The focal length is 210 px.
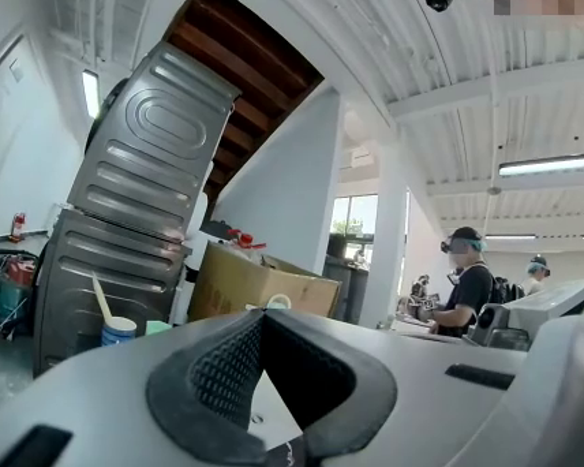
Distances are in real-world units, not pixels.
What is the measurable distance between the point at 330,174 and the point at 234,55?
1.266m

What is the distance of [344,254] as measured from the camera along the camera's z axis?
179.4 centimetres

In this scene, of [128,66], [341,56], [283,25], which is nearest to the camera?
[283,25]

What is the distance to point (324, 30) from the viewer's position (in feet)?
3.317

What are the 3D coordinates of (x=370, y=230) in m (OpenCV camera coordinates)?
(1.629, -0.055, 4.229)

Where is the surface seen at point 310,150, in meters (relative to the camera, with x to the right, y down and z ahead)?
(0.166, -0.685, 1.638)

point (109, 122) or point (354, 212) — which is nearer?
point (109, 122)

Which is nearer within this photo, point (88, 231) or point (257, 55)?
point (88, 231)

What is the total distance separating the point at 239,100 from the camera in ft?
5.280

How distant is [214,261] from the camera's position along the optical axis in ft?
3.349

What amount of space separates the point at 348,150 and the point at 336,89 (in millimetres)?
1868

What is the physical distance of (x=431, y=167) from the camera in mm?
2773

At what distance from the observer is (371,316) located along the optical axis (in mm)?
1803

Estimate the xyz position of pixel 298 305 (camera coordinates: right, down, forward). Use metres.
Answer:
(0.031, 0.319, 0.907)

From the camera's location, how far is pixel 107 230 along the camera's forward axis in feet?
1.835

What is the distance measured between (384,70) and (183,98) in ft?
5.700

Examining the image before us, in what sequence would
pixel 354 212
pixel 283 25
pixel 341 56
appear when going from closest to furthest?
pixel 283 25
pixel 341 56
pixel 354 212

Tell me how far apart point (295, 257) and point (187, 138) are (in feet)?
3.354

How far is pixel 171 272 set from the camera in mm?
748

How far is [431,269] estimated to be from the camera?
4.811 metres

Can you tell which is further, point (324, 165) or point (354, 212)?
point (354, 212)

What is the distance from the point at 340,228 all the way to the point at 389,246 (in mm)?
2761

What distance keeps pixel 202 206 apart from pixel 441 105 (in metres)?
2.123
